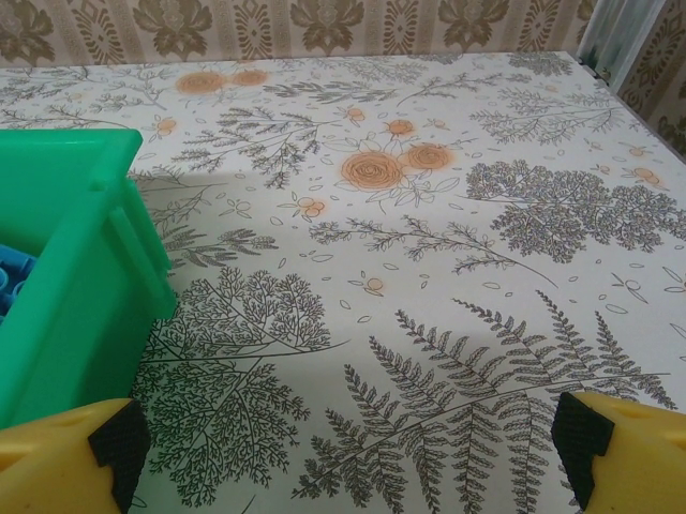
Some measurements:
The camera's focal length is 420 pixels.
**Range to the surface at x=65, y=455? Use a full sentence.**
Looking through the camera, the surface at x=65, y=455 is about 2.7 inches away.

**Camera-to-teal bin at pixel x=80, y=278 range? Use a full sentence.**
The depth of the teal bin at pixel x=80, y=278 is 5.0 inches.

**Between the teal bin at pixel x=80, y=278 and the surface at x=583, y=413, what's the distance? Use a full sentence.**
Between the teal bin at pixel x=80, y=278 and the surface at x=583, y=413, the distance is 5.4 inches.

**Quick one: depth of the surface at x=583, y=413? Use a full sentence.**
The distance from the camera to the surface at x=583, y=413 is 3.3 inches.

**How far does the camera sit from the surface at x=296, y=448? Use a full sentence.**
From the lens, the surface at x=296, y=448 is about 6.2 inches away.

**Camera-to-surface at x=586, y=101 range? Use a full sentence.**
In this image, the depth of the surface at x=586, y=101 is roughly 13.2 inches.

